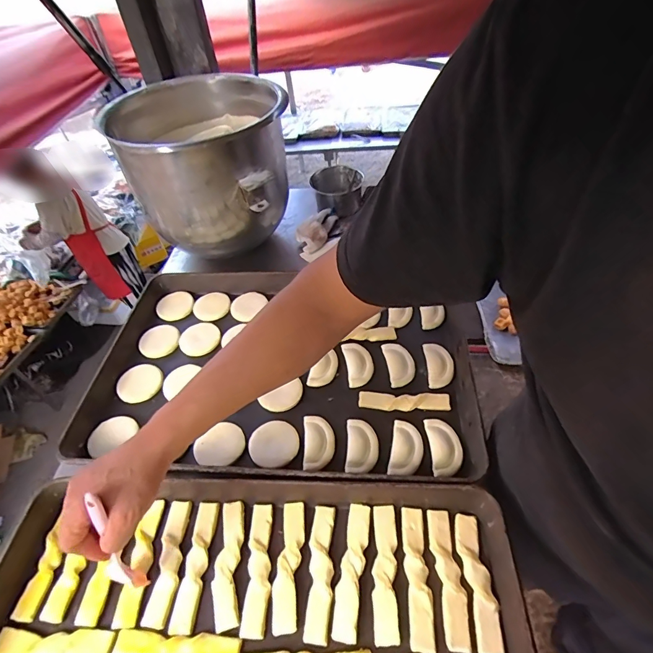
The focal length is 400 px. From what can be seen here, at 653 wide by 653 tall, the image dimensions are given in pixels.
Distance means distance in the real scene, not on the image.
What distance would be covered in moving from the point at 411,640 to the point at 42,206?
6.691 feet

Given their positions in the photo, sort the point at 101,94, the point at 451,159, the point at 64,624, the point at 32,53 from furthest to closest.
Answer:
the point at 101,94
the point at 32,53
the point at 64,624
the point at 451,159

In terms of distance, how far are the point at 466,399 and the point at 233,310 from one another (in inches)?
17.51

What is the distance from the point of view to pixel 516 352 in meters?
1.497

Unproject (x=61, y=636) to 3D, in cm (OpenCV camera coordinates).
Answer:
(-29.1, 34.1, 43.7)

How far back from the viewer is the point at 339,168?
3.161 ft

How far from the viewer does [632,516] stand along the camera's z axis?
274 mm

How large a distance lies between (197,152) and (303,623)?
25.80 inches

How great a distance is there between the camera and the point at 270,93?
80.7 cm

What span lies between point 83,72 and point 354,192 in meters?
0.973

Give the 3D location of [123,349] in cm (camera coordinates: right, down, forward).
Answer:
(-35.1, 3.9, 68.7)

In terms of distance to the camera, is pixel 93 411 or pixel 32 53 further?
pixel 32 53

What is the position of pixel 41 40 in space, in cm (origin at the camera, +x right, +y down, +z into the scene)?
(-77.5, -77.6, 107.8)

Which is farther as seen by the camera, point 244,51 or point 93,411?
point 244,51

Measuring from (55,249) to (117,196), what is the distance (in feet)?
2.162

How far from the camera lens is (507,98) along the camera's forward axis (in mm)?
201

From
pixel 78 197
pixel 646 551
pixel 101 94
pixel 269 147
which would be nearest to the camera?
pixel 646 551

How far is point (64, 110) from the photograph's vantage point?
1.190 meters

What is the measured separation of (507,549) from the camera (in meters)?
0.433

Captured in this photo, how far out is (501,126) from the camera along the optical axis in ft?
0.682

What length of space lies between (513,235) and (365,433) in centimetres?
40.4

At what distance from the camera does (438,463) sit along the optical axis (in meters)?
0.538

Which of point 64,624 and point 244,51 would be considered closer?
point 64,624
